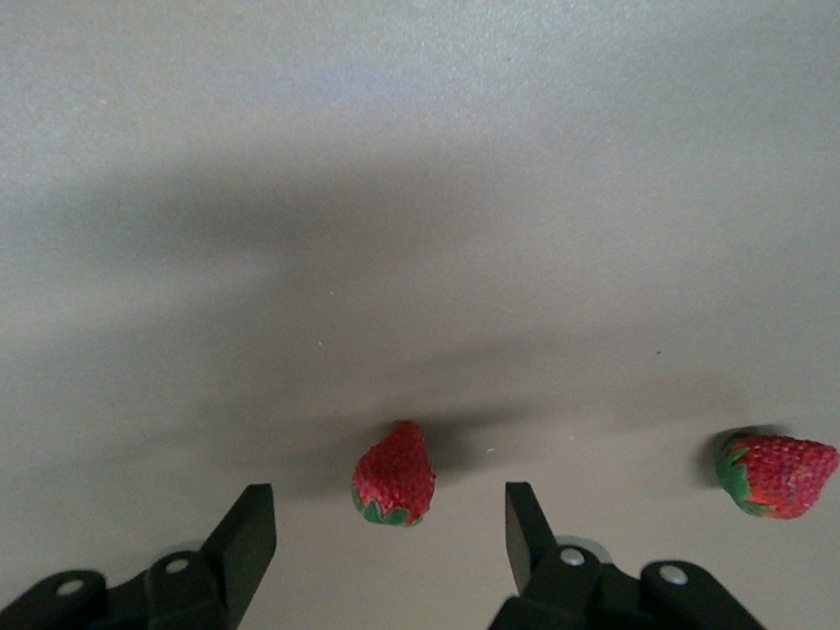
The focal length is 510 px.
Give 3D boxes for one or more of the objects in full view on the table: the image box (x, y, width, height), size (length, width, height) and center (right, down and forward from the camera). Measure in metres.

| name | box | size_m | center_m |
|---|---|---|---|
| red strawberry | [353, 421, 83, 105] | [0.027, 0.023, 0.031] | [-0.009, 0.057, 0.186] |

